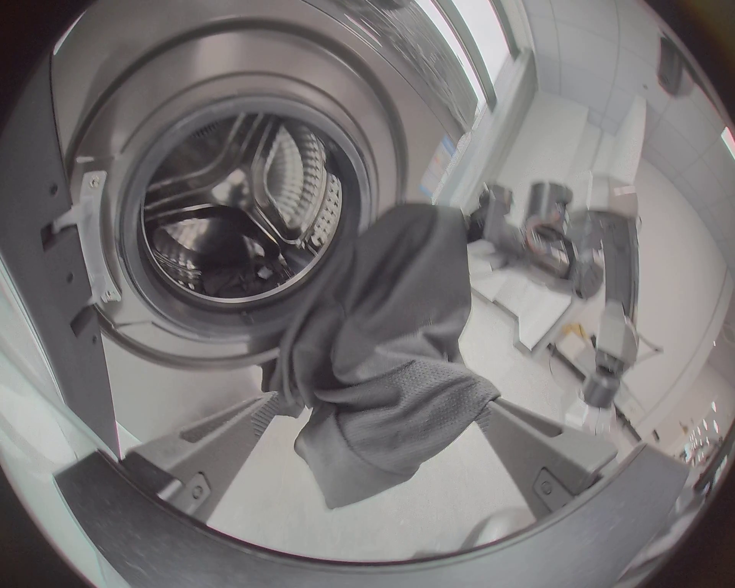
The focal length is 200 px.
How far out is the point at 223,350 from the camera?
260 mm

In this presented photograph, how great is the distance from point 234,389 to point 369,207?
0.418 meters

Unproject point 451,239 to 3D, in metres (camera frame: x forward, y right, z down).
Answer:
(0.174, 0.079, -0.050)

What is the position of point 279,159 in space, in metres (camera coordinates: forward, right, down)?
(0.395, -0.209, -0.318)

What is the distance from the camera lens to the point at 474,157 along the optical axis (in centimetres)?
140.4

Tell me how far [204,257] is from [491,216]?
595mm

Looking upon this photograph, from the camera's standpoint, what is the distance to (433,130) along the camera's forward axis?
24.4 centimetres

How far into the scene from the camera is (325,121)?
161 millimetres

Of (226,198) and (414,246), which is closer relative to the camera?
(414,246)

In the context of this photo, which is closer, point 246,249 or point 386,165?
point 386,165

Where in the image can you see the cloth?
(383,307)

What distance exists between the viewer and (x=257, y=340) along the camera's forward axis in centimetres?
29.8

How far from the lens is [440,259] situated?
0.168 metres

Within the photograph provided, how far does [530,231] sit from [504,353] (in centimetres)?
149.4

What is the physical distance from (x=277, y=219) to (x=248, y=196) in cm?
10.4

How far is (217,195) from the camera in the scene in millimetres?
340

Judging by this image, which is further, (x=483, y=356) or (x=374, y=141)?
(x=483, y=356)

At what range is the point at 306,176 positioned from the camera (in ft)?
1.557
